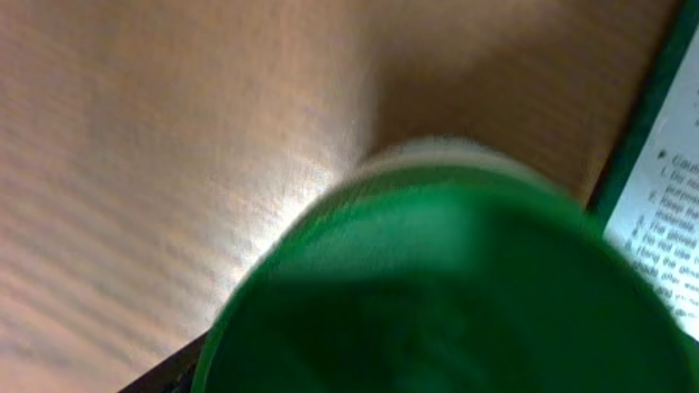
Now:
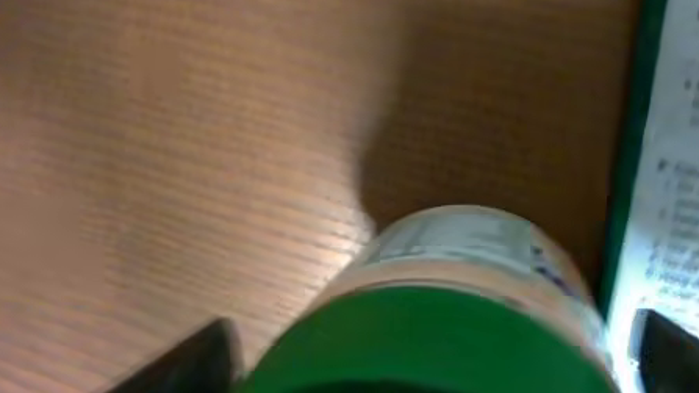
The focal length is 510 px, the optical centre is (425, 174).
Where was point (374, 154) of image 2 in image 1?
[400, 82]
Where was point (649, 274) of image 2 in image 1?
[629, 246]
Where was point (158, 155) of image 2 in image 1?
[167, 24]
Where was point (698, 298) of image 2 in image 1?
[664, 274]
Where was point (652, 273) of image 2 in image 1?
[632, 245]
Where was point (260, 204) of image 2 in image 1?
[267, 102]
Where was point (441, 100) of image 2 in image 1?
[479, 49]
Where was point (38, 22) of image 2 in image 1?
out of view
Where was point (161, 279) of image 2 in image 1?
[131, 155]
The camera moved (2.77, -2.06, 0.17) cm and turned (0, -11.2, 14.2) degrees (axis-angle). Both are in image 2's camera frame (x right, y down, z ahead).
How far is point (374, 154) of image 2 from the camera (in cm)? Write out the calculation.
In image 1: (400, 82)
Lens distortion: small
With the camera's turn undone = (400, 82) rotated by (0, 11.2, -14.2) degrees = (477, 78)
Parallax in x = 477 - 374 = 103 px
Pixels from centre = 477 - 425 = 52 px
Depth = (focal length * move right - pixels from centre * move ahead) / parallax = (510 * 2.77 - 52 * 0.17) / 103 = (1412.7 - 8.84) / 103 = 1403.86 / 103 = 13.6 cm
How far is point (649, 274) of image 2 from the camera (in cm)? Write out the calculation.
In image 1: (629, 246)
Lens distortion: small
With the camera's turn undone = (629, 246) rotated by (0, 11.2, -14.2) degrees = (769, 183)
Parallax in x = 769 - 649 = 120 px
Pixels from centre = 769 - 425 = 344 px
Depth = (focal length * move right - pixels from centre * move ahead) / parallax = (510 * 2.77 - 344 * 0.17) / 120 = (1412.7 - 58.48) / 120 = 1354.22 / 120 = 11.3 cm
